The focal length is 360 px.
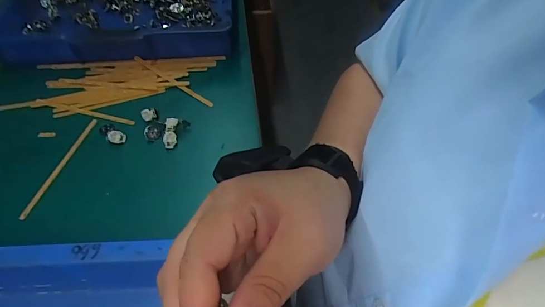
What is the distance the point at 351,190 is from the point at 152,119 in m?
0.253

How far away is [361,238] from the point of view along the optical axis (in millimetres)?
211

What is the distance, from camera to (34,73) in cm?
44.0

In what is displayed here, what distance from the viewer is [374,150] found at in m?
0.219

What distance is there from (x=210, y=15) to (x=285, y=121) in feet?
2.459

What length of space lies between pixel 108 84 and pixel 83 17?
0.446ft

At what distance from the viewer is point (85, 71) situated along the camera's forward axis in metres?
0.441

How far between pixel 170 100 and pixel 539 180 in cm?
35.7

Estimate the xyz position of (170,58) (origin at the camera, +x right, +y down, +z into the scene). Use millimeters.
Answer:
(-126, -118, 445)

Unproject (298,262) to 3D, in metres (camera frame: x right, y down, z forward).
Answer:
(0.012, 0.051, 0.168)

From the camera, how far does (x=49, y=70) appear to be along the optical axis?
44.3cm

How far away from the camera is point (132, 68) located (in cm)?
43.7

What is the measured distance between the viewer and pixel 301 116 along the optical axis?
124.5cm

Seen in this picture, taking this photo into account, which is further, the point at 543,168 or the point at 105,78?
the point at 105,78

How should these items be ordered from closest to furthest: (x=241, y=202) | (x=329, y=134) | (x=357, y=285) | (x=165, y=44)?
(x=241, y=202) → (x=357, y=285) → (x=329, y=134) → (x=165, y=44)

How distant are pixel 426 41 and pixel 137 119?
0.300m

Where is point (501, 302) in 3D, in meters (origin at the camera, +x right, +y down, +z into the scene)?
(0.097, 0.063, 0.152)

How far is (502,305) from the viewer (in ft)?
0.497

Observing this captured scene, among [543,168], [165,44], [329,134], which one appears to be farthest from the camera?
[165,44]

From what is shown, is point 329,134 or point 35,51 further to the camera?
point 35,51

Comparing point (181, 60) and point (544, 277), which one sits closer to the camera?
point (544, 277)

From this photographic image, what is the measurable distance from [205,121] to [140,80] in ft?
0.337

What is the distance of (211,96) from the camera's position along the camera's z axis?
1.354 ft
